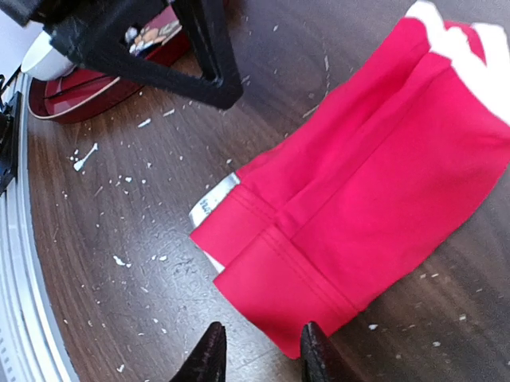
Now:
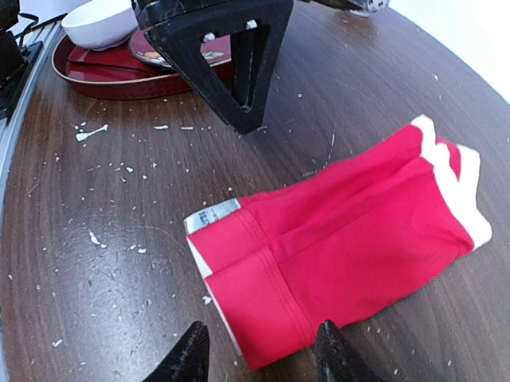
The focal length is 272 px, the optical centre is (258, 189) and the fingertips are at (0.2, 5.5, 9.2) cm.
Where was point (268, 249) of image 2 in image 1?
[274, 226]
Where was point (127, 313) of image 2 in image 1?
[168, 324]
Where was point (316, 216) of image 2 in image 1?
[325, 164]
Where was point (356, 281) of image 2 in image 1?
[392, 229]
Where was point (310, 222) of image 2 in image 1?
[318, 175]
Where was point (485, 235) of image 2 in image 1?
out of view
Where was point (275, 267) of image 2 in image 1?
[287, 244]
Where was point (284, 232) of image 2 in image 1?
[291, 197]
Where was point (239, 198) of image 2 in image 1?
[238, 170]
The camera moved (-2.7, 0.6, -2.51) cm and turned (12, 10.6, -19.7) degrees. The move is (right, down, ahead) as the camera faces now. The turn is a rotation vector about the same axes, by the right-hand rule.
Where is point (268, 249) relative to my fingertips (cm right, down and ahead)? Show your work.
In image 1: (274, 226)
Lens distortion: small
With the camera's turn undone = (274, 226) rotated by (-12, -10.6, 19.7) degrees = (199, 281)
Parallax in x = 199 - 268 = -69 px
Pixels from centre = 199 - 258 = -59 px
Depth = (focal length × move right - pixels from centre × move ahead) / parallax = (272 × (-2.7) - (-59) × (-2.51)) / (-69) = (-734.4 - 148.09) / (-69) = -882.49 / (-69) = 12.8 cm
Right of the camera = (x - centre x) × depth / focal length = (268 - 258) × 12.8 / 272 = 0.5 cm
Down from the camera = (y - centre y) × depth / focal length = (249 - 189) × 12.8 / 272 = 2.8 cm
From the fingertips = (right, down, depth) - fingertips = (0.5, 2.8, 12.8) - (0.2, 5.5, 9.2) = (0.3, -2.7, 3.6) cm
Would the fingertips close on that exact spot? no
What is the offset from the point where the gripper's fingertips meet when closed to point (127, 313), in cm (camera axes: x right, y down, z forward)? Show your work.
In image 1: (168, 324)
Lens distortion: large, but it has little effect on this depth
With the camera's turn undone = (168, 324) rotated by (-12, -10.6, 19.7) degrees = (28, 363)
Parallax in x = 28 - 127 = -99 px
Pixels from centre = 28 - 258 = -230 px
Depth = (focal length × move right - pixels from centre × move ahead) / parallax = (272 × (-2.7) - (-230) × (-2.51)) / (-99) = (-734.4 - 577.3) / (-99) = -1311.7 / (-99) = 13.2 cm
Right of the camera ≈ -7.6 cm
Down from the camera ≈ 7.2 cm
From the fingertips = (right, down, depth) - fingertips = (-7.6, 7.2, 13.2) - (0.2, 5.5, 9.2) = (-7.8, 1.7, 4.0) cm
Would the fingertips close on that exact spot? no
